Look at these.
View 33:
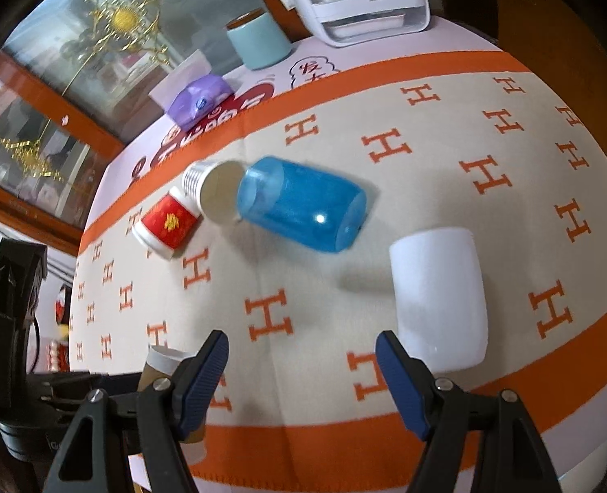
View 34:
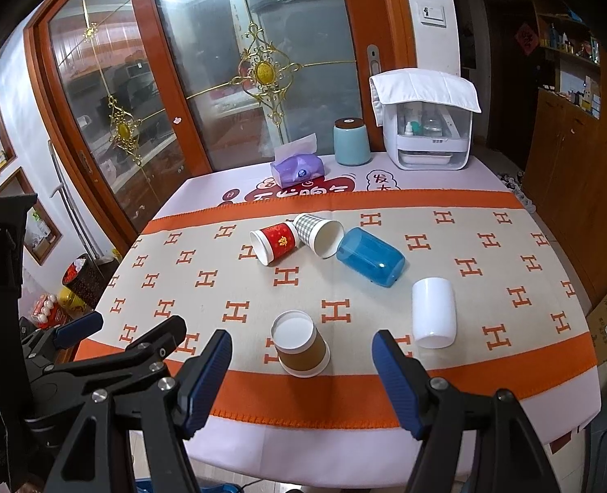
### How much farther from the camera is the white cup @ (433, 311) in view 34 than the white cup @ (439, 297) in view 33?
16 centimeters

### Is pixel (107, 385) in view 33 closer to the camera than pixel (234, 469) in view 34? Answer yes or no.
yes

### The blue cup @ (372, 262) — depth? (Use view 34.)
approximately 38 centimeters

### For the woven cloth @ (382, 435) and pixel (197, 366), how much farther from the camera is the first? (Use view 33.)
approximately 7 centimeters

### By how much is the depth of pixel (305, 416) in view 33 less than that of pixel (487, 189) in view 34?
37 centimeters

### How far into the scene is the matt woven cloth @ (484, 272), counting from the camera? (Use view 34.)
approximately 37 centimeters

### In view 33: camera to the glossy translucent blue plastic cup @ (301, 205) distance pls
approximately 19 centimeters

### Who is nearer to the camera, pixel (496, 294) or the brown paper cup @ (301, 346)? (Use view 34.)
the brown paper cup @ (301, 346)

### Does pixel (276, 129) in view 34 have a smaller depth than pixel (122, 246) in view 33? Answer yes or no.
no

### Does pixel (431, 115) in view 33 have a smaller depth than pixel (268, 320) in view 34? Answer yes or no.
yes

